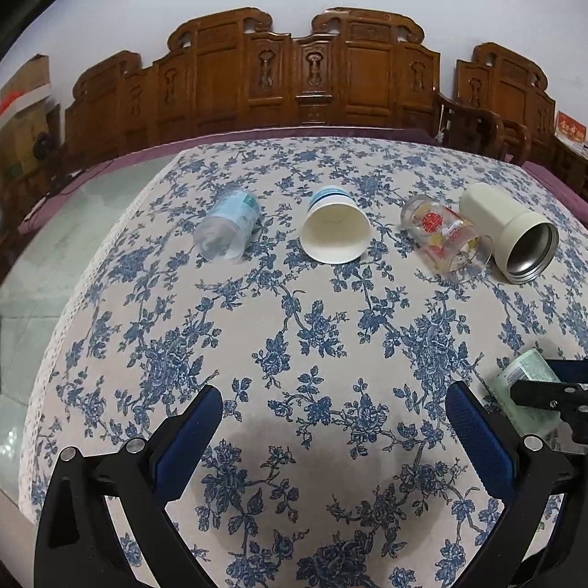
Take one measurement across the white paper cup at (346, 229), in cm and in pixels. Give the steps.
Real size ≈ 6.7 cm
Edges: (306, 217), (370, 237)
Apparent size = √((370 - 306)² + (237 - 217)²) = 67 px
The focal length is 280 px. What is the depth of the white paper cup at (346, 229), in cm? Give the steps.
Distance = focal length × real size / apparent size = 280 × 6.7 / 67 = 28.0 cm
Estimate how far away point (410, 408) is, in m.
0.195
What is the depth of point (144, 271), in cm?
27.4
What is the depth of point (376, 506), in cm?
14.8
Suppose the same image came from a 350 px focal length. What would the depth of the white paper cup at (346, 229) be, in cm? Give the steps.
Distance = focal length × real size / apparent size = 350 × 6.7 / 67 = 35.0 cm
